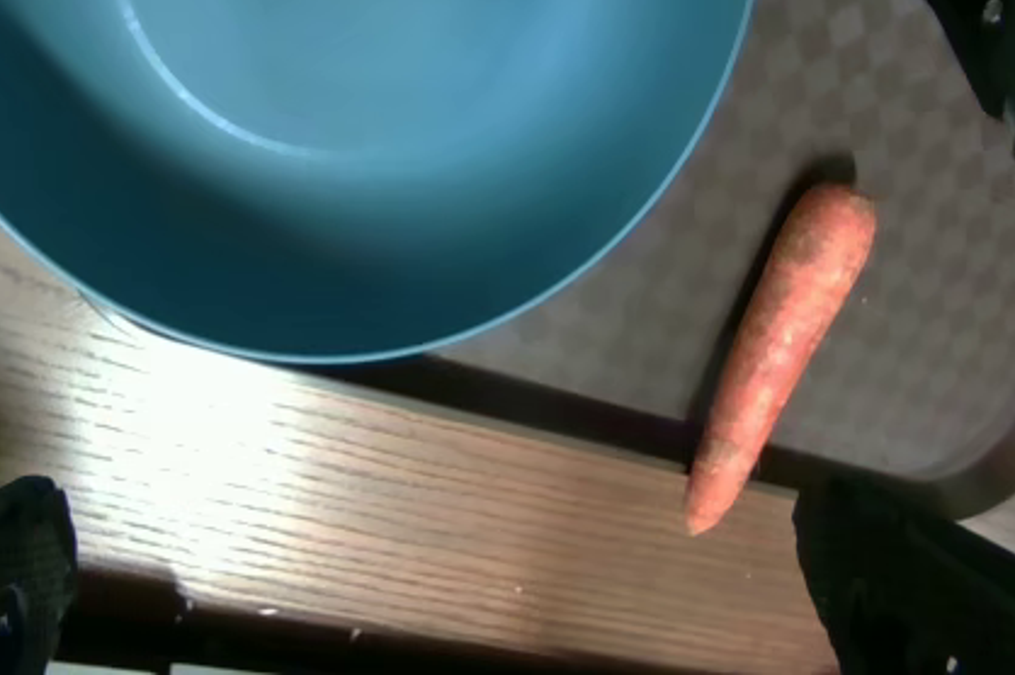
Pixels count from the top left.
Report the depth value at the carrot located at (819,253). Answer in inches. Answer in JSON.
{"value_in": 10.3}
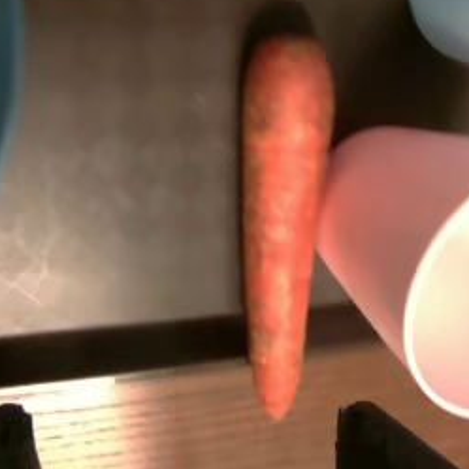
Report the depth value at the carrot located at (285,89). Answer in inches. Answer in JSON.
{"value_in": 7.3}
